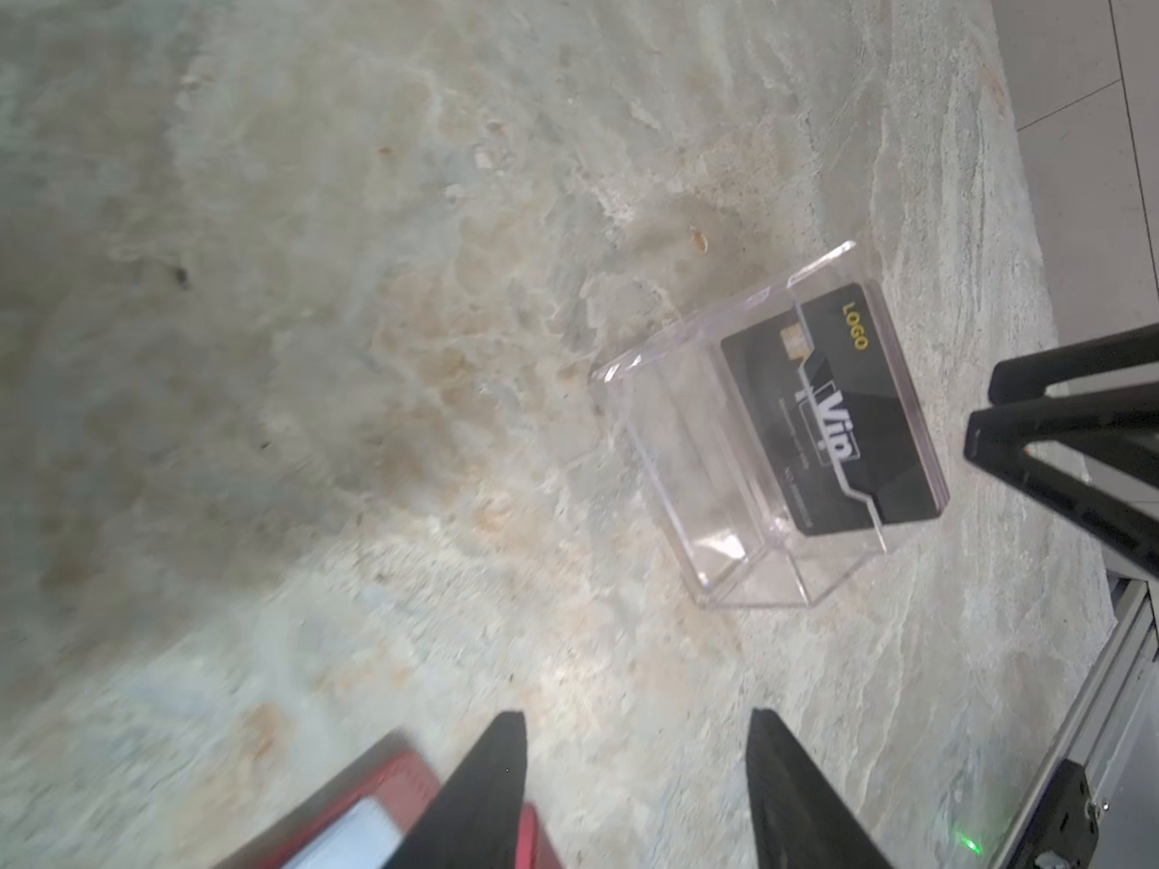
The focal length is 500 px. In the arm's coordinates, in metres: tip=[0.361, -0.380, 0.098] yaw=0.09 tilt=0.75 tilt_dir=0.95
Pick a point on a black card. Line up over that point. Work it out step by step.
Black card: pixel (829, 403)
Spot straight below the gripper: (492, 627)
Error right in the picture ≈ 0.107 m
Error up in the picture ≈ 0.072 m
Picture right, in the arm's axes = (cos(yaw), sin(yaw)) = (cos(0.09), sin(0.09)) = (0.996, 0.090)
Picture up, in the arm's axes = (-sin(yaw), cos(yaw)) = (-0.090, 0.996)
Move = error right × picture right + error up × picture up = 0.107 × (0.996, 0.090) + 0.072 × (-0.090, 0.996) = (0.100, 0.081) m
New position = tip + move = (0.361, -0.380) + (0.100, 0.081) = (0.461, -0.299) m
Length of the move = √(0.100² + 0.081²) = 0.129 m
Lined up to begin with (within 0.02 m)? 0.129 ≥ 0.02, so no
